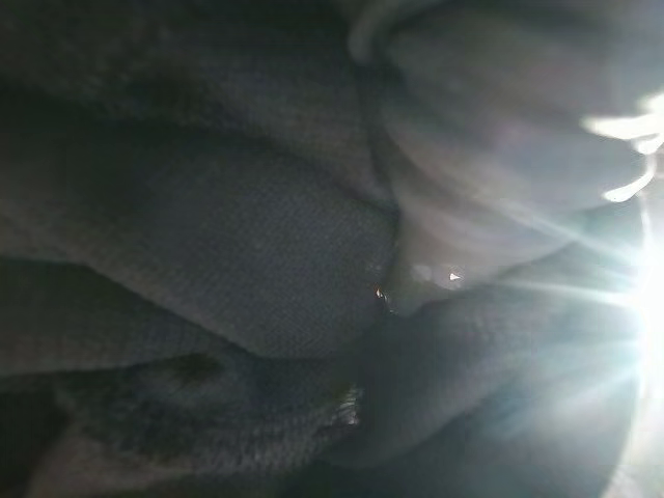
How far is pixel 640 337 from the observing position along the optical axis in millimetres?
68

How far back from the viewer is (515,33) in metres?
0.05

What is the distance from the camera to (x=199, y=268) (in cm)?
5.6

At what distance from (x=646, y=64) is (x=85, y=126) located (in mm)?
86

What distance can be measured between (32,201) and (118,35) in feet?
0.10

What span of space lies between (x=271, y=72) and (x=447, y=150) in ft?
0.11

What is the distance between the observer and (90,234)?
0.178 feet

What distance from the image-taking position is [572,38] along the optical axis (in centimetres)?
4.4

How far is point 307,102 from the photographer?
55 millimetres

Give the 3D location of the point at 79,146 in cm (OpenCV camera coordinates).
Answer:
(-4.3, -2.0, 5.4)

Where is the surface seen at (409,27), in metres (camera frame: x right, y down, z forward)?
(0.011, -0.038, 0.052)

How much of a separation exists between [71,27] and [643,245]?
4.27 inches

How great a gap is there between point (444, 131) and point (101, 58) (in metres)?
0.06

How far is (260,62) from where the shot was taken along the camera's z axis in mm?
55

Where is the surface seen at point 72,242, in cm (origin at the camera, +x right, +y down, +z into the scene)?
(-4.5, -0.4, 5.4)

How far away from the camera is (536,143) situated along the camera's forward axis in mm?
56

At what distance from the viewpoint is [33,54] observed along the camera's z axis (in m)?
0.05
